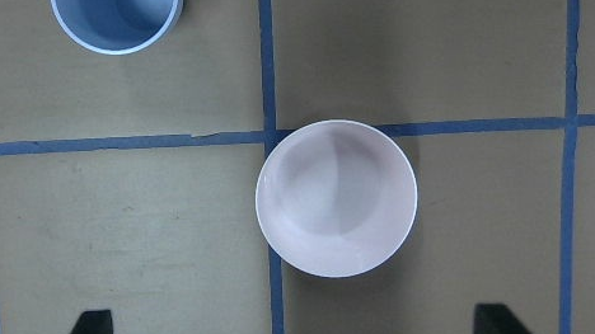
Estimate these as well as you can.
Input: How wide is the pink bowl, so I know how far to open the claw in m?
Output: 0.121
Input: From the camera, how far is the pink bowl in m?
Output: 0.479
